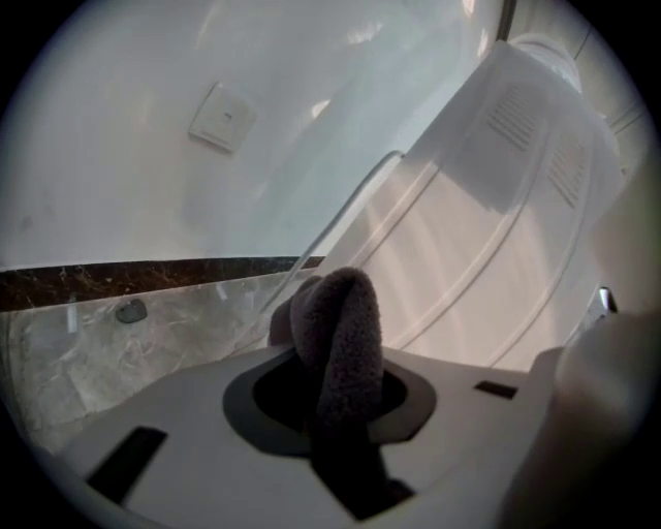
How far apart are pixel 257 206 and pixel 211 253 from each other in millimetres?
165

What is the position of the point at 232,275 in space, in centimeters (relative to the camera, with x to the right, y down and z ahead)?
(-30.3, 3.7, 43.9)

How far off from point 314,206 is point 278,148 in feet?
0.81

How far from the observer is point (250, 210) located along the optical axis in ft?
1.10

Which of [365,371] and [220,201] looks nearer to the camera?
[365,371]

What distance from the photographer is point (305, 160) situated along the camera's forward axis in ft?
1.12

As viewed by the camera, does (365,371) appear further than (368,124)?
No

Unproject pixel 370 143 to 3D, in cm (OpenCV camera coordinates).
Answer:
(13.7, -41.5, 44.8)

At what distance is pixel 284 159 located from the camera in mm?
301

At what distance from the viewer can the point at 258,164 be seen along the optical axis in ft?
0.88

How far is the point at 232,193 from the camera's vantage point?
10.71 inches

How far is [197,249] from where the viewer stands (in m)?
0.29

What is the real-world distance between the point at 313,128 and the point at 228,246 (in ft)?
1.15

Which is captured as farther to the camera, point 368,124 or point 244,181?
point 368,124

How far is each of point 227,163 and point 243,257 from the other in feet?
0.90

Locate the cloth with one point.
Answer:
(338, 332)

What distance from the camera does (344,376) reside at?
0.06 metres

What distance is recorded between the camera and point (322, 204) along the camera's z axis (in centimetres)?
53.1
